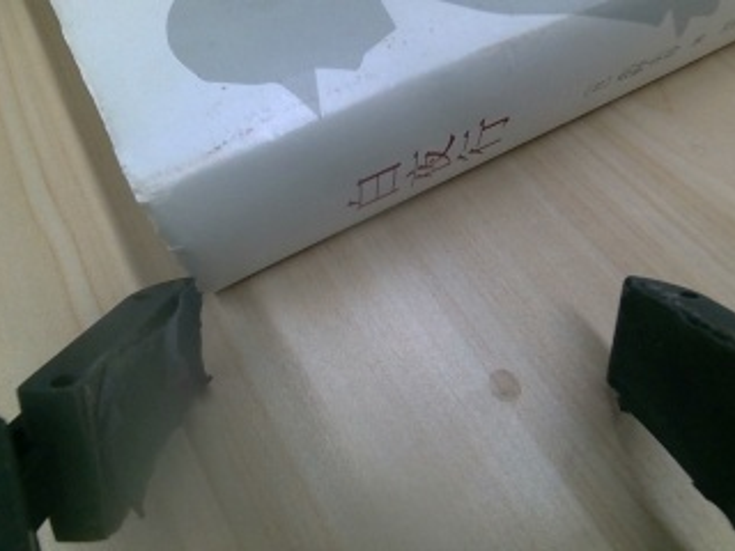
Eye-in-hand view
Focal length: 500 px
What is the depth value of pixel (428, 366) (cm)? A rough figure will do.
around 10 centimetres
Does the camera see pixel (207, 88) at a greater distance than pixel (67, 74)? Reply YES or NO.
NO
Which is the closer of the two, pixel (478, 272) or pixel (690, 377)?
pixel (690, 377)
i need the depth for pixel (396, 407)
Use cm. A rough figure will do.
around 10 centimetres
